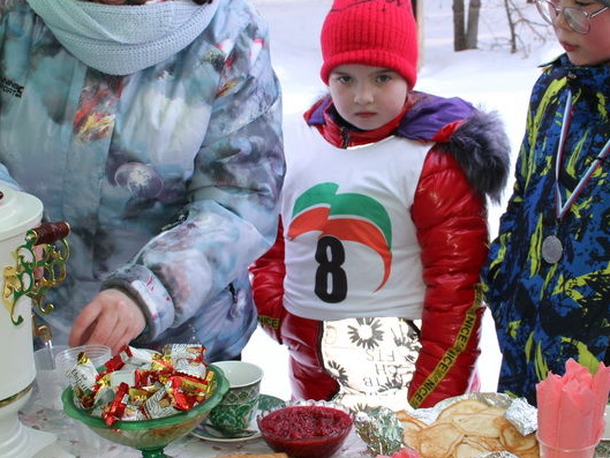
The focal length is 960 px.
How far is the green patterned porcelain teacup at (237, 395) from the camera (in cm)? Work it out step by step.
Edges: (237, 360), (229, 438)
Actual span ≈ 14.8 cm
Apparent span = √((237 − 229)² + (438 − 360)²) = 78 px
Distance = focal length × actual span ÷ apparent span = 960 × 14.8 ÷ 78 = 182.2 cm
